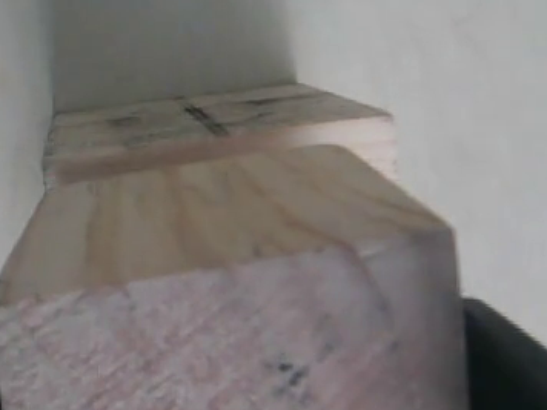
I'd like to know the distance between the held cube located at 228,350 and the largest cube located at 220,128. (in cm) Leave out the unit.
8.4
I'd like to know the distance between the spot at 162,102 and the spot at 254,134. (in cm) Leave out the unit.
7.4
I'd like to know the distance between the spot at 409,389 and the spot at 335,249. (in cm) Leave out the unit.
2.1
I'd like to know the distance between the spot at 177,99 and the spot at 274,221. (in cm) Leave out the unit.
13.1
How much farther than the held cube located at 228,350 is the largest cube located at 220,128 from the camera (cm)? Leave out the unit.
7.5
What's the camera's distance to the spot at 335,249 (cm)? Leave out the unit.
9.7
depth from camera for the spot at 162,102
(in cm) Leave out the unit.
22.7
